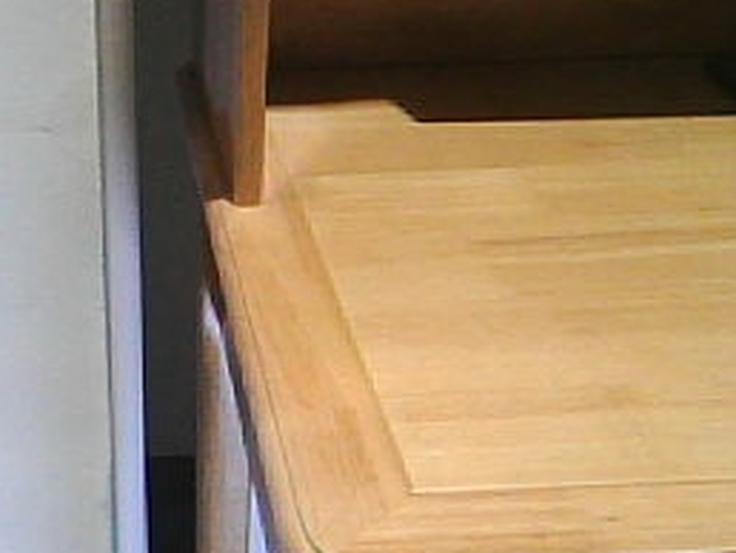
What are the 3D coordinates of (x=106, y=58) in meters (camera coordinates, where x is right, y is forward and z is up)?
(-0.121, 0.658, 0.102)

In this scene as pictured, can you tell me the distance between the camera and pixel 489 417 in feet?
1.77

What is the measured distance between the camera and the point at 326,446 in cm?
51.3

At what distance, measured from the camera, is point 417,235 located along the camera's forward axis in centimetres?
68.4

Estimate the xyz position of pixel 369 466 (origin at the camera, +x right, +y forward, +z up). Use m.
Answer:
(0.001, 0.503, -0.067)

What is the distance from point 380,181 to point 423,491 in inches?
10.99

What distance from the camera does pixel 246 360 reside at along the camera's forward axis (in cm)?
57.9

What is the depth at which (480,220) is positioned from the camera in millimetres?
701

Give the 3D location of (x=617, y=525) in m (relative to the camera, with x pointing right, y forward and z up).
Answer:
(0.082, 0.483, -0.083)

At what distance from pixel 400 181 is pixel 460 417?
230mm

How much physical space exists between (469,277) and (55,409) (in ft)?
0.78

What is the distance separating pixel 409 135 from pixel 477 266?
0.17 metres

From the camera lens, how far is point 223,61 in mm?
712

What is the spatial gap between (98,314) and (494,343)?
22.5cm

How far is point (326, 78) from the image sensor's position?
2.912 ft

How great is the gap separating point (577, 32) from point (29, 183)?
1.315 feet

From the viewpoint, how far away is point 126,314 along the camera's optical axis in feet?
2.37

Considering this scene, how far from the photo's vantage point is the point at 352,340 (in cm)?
58.7
